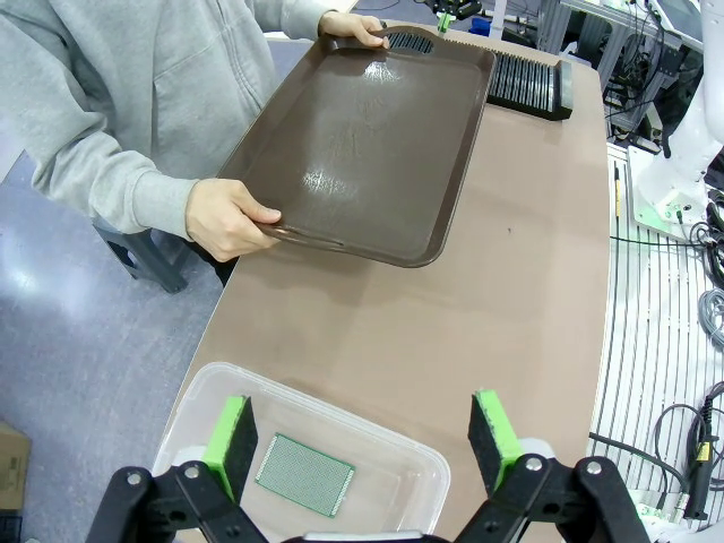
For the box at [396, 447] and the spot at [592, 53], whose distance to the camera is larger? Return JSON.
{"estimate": "spot at [592, 53]"}
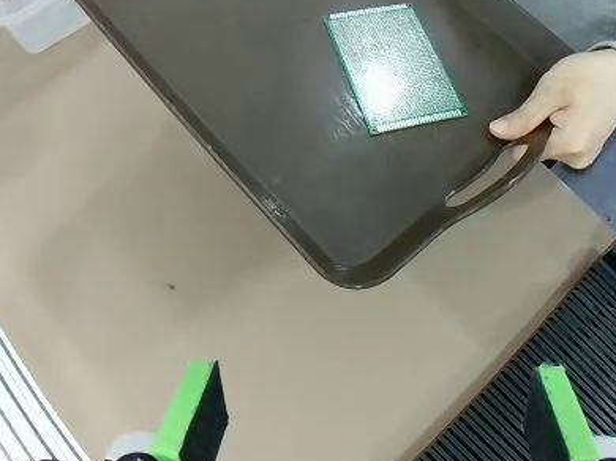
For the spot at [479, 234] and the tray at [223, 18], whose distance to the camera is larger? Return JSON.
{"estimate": "spot at [479, 234]"}
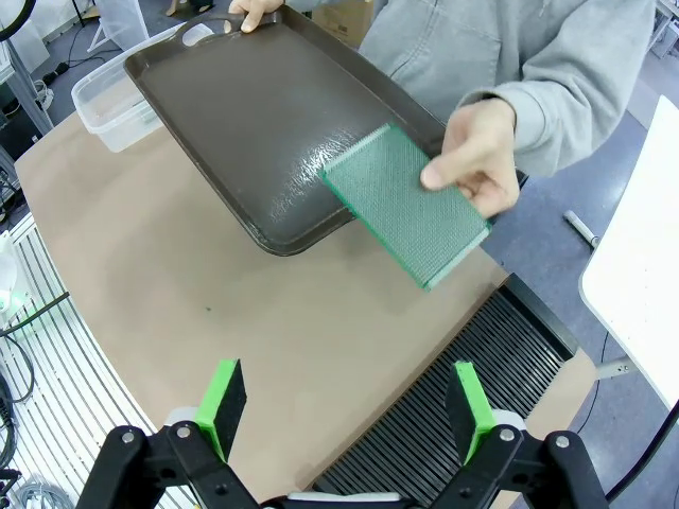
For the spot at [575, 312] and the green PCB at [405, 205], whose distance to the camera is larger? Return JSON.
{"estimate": "spot at [575, 312]"}
